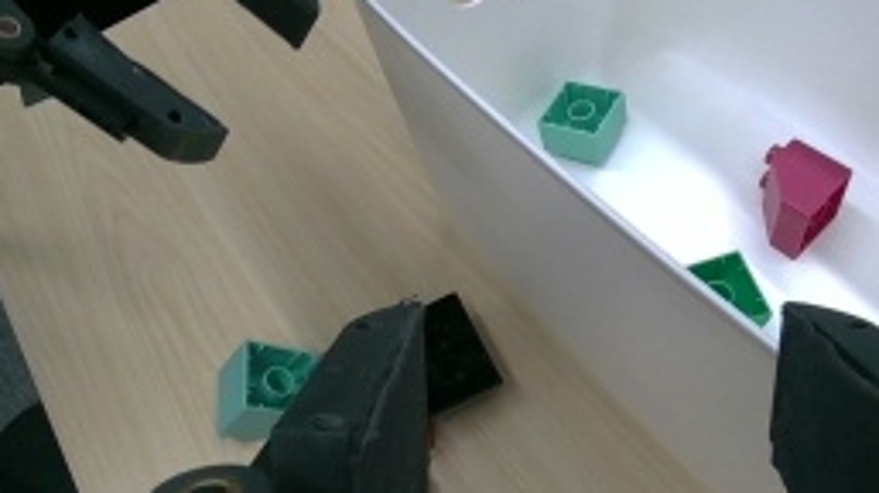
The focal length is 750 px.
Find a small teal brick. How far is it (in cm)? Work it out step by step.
Position in the image: (268, 368)
Opposite edges: (221, 434), (283, 348)
Span in the image = √((283 − 221)² + (434 − 348)²) = 106 px
Actual span ≈ 4.2 cm
Distance = focal length × actual span ÷ span in the image = 750 × 4.2 ÷ 106 = 29.7 cm
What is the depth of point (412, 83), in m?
0.238
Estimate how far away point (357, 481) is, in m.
0.071
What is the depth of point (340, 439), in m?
0.070
